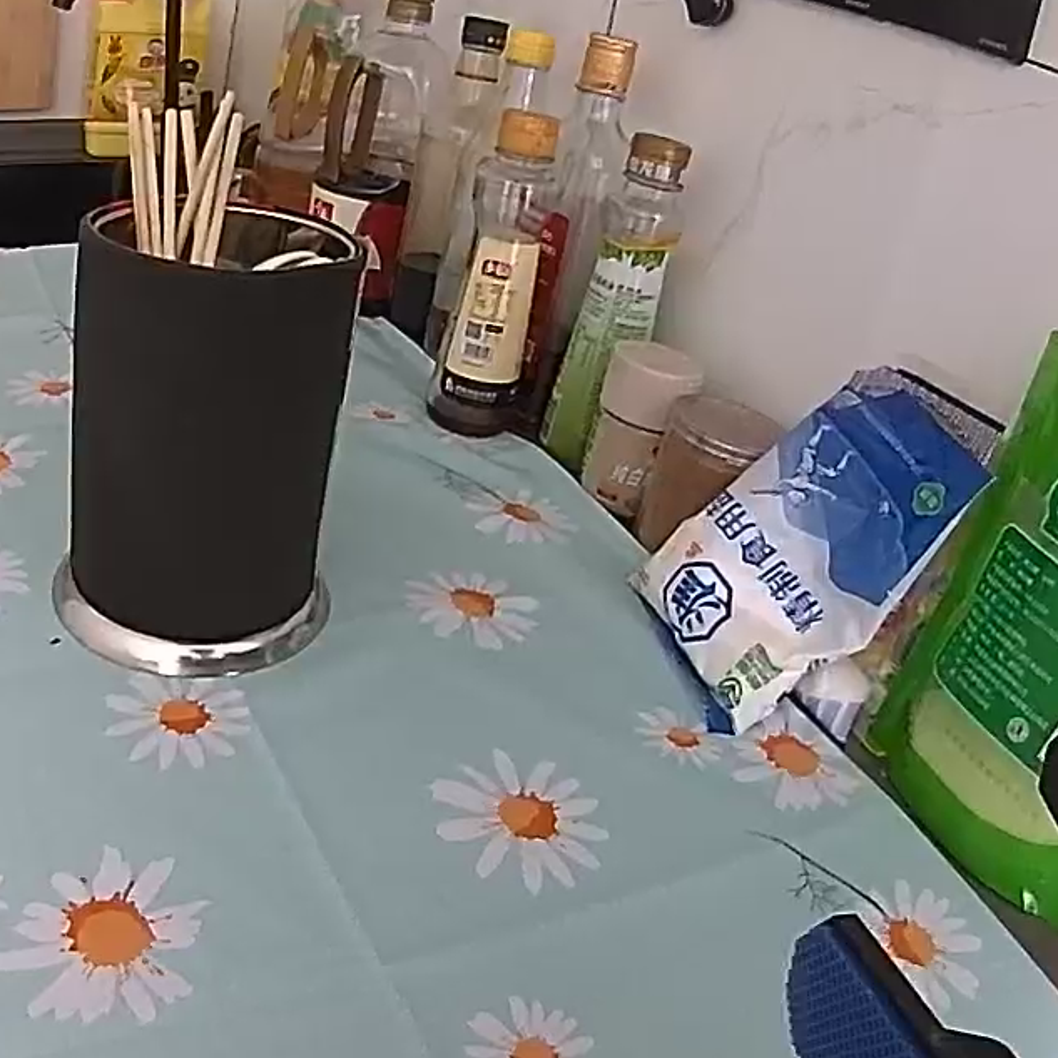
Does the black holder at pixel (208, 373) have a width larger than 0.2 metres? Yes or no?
no
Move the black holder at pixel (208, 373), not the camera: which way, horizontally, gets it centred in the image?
right
